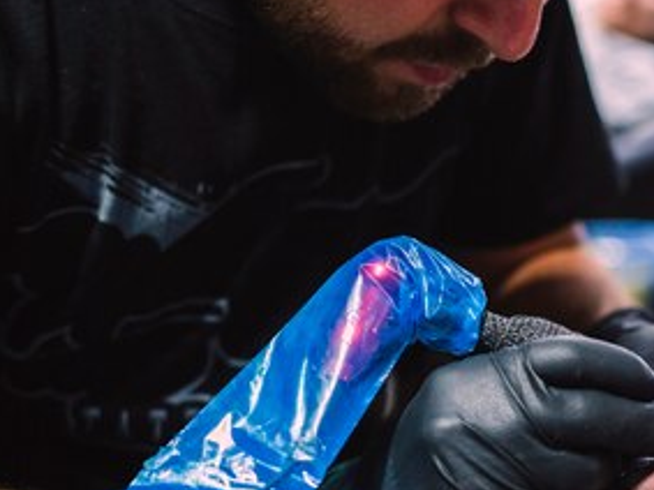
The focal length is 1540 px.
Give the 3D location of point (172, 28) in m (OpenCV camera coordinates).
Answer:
(-0.11, -0.15, 1.08)

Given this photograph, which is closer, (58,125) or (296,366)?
(296,366)

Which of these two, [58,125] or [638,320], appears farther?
[638,320]

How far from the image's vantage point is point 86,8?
1047 mm

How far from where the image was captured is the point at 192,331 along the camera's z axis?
1.14m

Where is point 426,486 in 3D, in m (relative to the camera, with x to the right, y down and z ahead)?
(0.05, 0.13, 0.82)

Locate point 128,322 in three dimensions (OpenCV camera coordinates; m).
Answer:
(-0.14, 0.06, 1.11)

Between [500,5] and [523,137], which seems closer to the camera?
[500,5]

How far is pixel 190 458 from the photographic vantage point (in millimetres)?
816

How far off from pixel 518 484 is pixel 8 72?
439 mm

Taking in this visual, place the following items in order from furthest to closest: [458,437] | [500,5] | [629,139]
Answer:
[629,139]
[500,5]
[458,437]

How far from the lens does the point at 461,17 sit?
1.02 m

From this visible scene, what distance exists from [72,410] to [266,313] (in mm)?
164

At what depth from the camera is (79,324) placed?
3.60 feet

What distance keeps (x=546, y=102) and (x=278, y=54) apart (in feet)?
1.00

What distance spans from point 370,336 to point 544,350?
0.31ft

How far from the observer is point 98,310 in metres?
1.10

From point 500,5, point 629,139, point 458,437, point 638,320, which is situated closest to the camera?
point 458,437

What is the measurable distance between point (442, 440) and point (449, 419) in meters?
0.01

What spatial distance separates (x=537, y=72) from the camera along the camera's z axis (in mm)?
1303

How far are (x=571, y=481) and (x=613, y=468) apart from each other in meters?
0.05

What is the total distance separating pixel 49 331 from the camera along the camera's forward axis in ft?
3.59

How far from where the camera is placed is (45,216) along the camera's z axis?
3.46 feet
